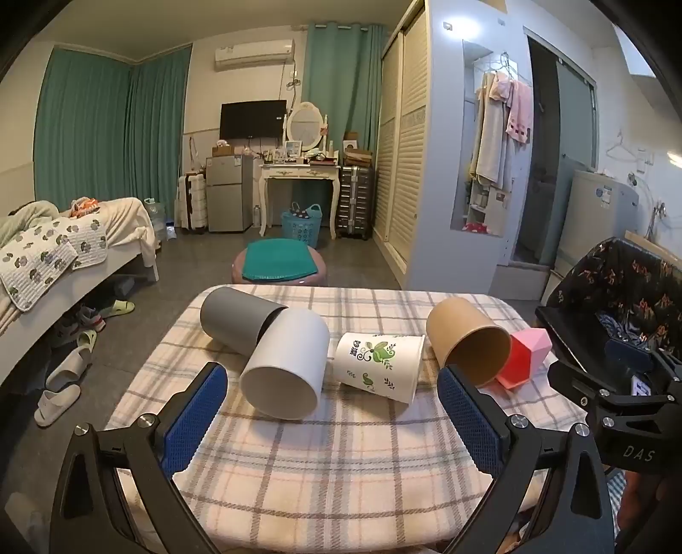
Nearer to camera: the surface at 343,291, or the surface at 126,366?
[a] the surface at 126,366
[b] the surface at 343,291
b
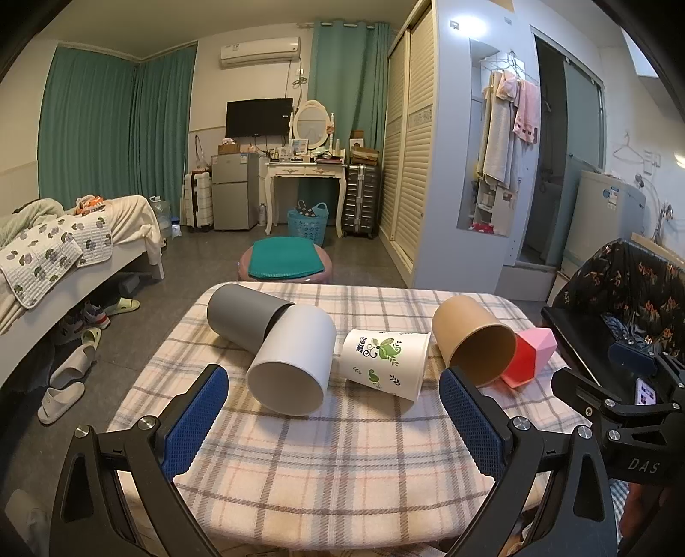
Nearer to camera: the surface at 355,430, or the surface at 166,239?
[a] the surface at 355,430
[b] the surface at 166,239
a
